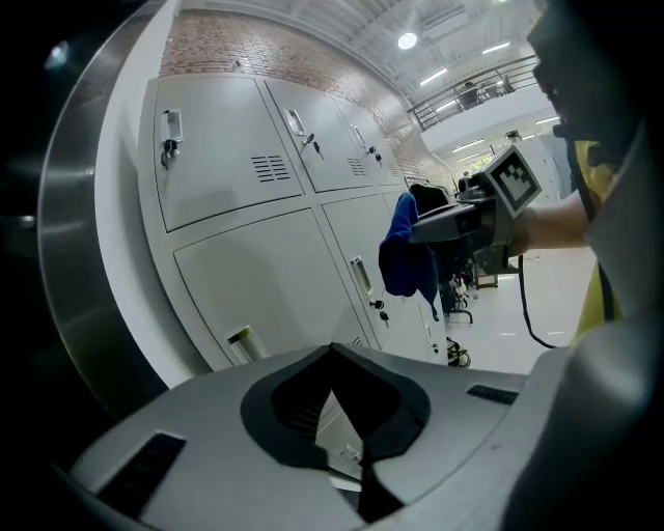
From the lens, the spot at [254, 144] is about two hundred fifty-two millimetres away.
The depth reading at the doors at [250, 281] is two hundred thirty millimetres.
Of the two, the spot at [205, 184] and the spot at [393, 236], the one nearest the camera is the spot at [393, 236].
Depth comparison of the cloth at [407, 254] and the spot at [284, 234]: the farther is the spot at [284, 234].
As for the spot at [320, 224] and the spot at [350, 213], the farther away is the spot at [350, 213].
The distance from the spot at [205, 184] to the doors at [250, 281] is one hundred seventy-nine millimetres.
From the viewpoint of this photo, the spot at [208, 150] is one hundred ninety-six millimetres away.
